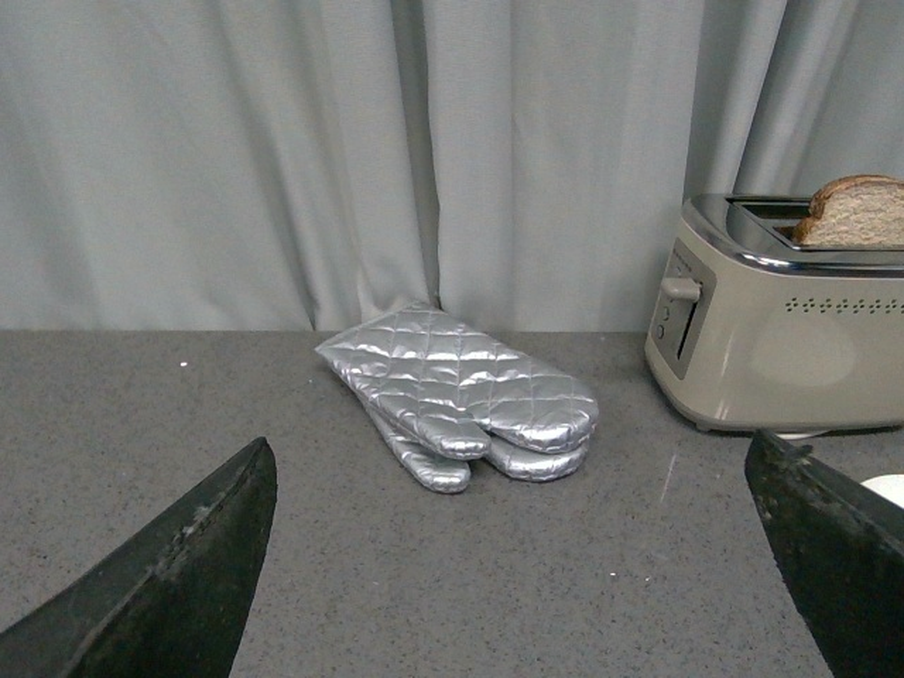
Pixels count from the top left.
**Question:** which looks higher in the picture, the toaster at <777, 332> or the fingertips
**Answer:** the toaster at <777, 332>

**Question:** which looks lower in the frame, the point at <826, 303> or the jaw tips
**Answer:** the jaw tips

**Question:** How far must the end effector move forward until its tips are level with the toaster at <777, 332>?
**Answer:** 32.5 centimetres

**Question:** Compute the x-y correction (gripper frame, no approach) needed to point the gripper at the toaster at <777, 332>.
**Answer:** 25.9 centimetres right, 15.3 centimetres down

